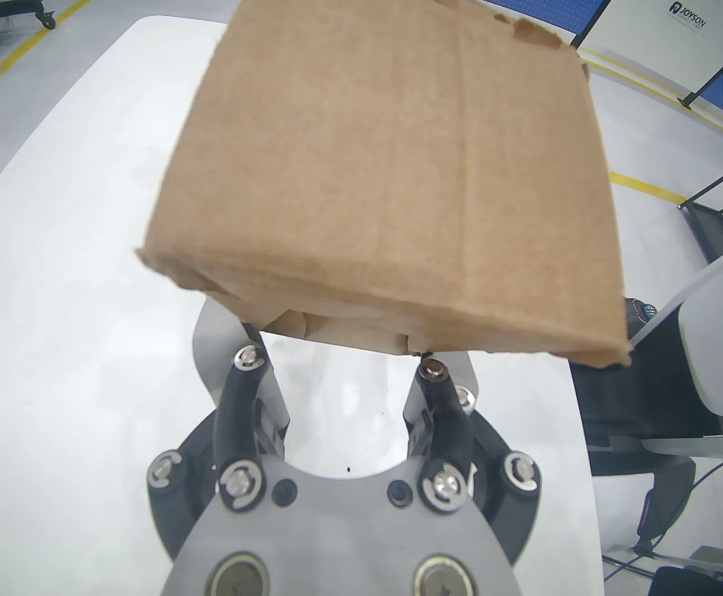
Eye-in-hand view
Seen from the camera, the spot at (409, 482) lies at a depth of 0.06 m.
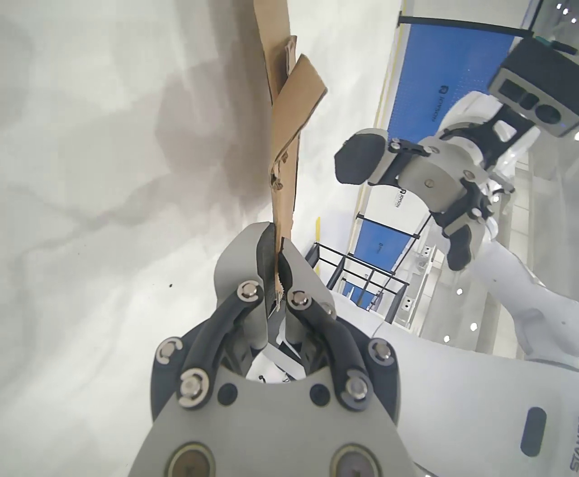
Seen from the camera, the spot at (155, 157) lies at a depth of 0.12 m.
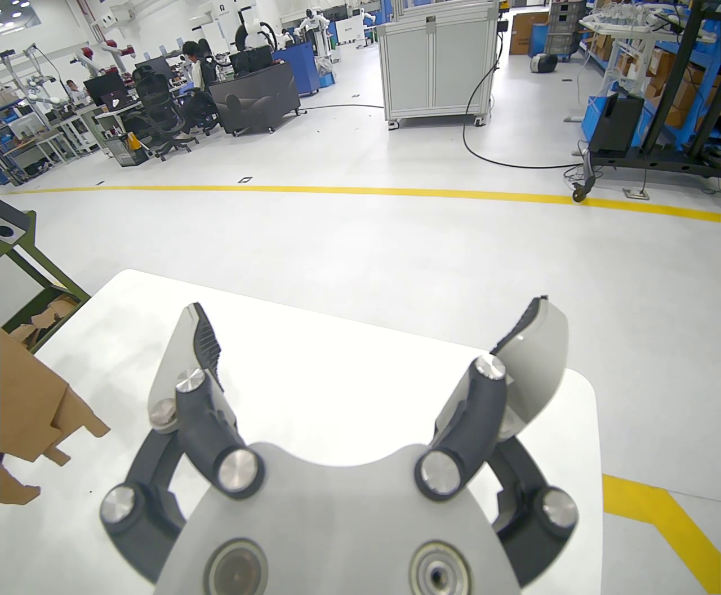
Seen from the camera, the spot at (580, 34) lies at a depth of 3.61 m.
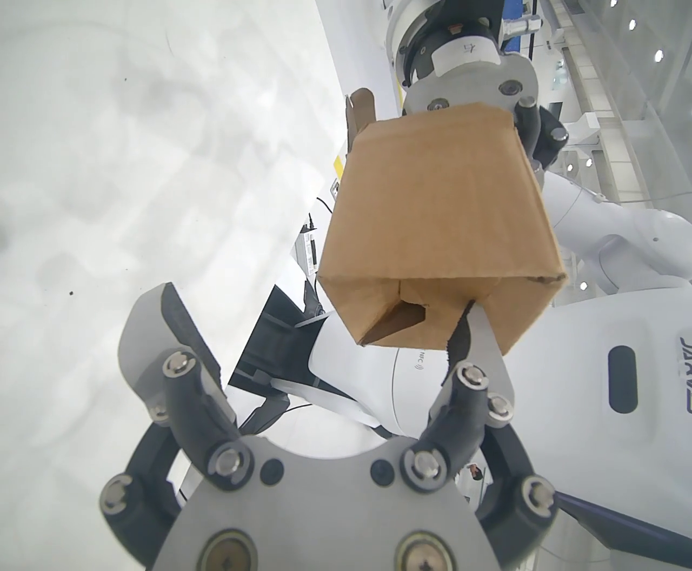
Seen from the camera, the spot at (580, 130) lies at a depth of 4.18 m.
